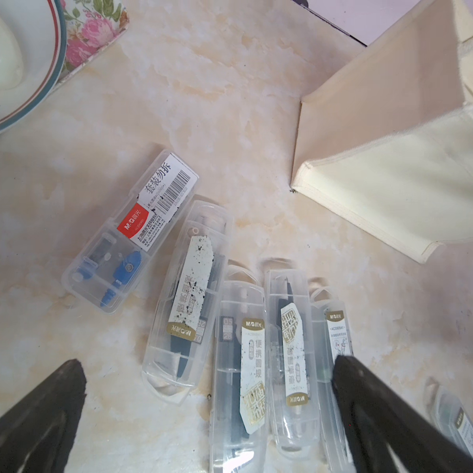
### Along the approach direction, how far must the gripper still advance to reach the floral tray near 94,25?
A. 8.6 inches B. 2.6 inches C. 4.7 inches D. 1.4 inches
A.

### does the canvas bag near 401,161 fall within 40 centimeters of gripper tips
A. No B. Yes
B.

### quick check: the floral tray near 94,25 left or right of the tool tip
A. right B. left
B.

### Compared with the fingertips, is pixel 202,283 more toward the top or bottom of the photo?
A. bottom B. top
B.

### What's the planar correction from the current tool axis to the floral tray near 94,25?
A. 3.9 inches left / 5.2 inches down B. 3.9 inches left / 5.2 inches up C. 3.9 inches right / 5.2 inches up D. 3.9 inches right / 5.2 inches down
B.

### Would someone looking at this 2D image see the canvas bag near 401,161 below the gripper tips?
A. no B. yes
A.

